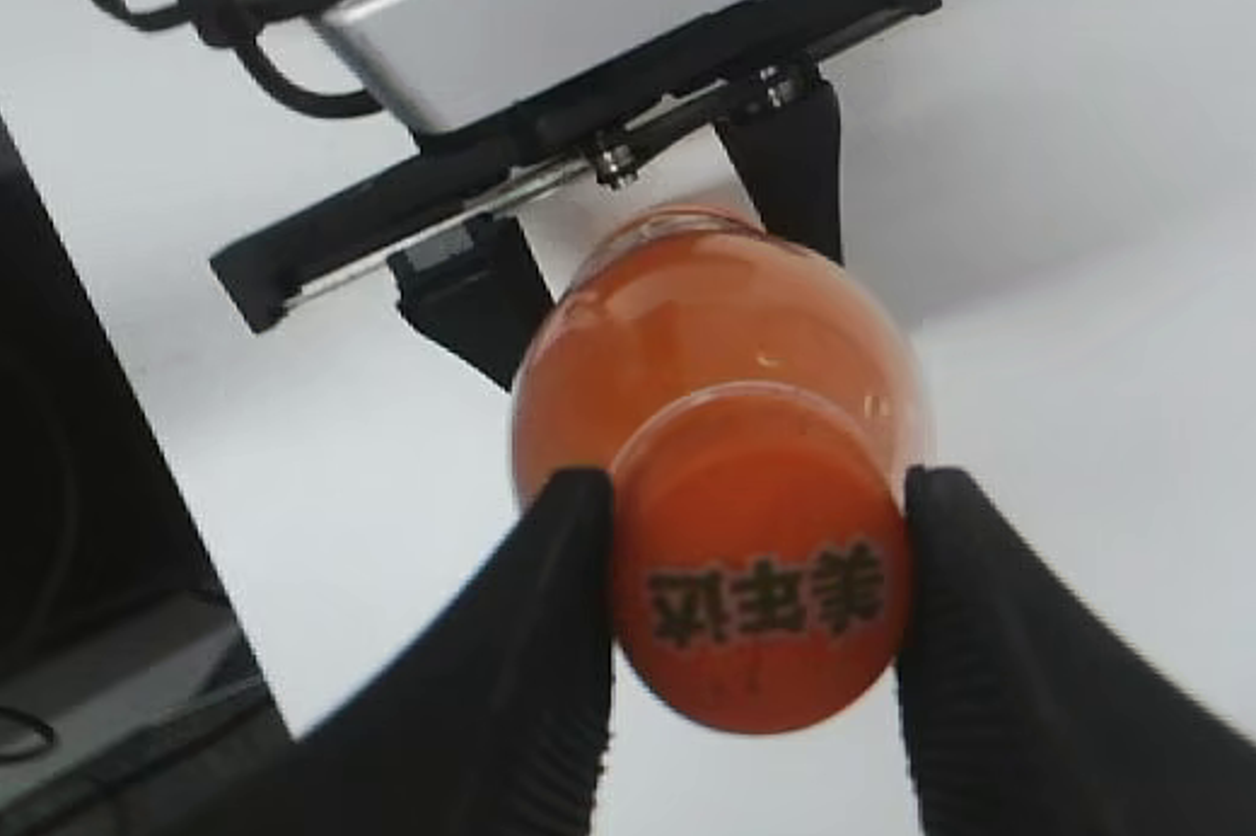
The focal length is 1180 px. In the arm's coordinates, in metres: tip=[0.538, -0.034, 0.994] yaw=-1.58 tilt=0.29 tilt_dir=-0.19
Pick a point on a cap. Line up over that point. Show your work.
Cap: at (757, 598)
Where the gripper would land: (762, 561)
Offset right in the image ~ -0.002 m
Offset up in the image ~ 0.001 m
Image right, in the arm's axes = (cos(yaw), sin(yaw)) = (cos(-1.58), sin(-1.58)) = (-0.009, -1.000)
Image up, in the arm's axes = (-sin(yaw), cos(yaw)) = (1.000, -0.009)
Move = offset right * image right + offset up * image up = -0.002 * (-0.009, -1.000) + 0.001 * (1.000, -0.009) = (0.001, 0.002) m
New position = tip + move = (0.538, -0.034) + (0.001, 0.002) = (0.539, -0.032) m
Length of the move = sqrt(0.001**2 + 0.002**2) = 0.002 m
Lined up already (within 0.02 m)? 0.002 < 0.02, so yes
